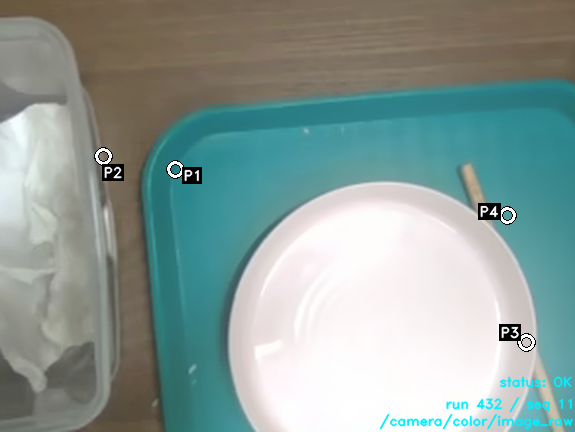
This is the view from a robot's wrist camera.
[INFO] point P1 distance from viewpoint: 0.39 metres
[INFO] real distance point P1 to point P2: 0.04 metres
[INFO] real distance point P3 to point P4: 0.08 metres
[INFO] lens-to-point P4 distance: 0.41 metres
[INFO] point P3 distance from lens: 0.39 metres
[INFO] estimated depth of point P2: 0.39 metres
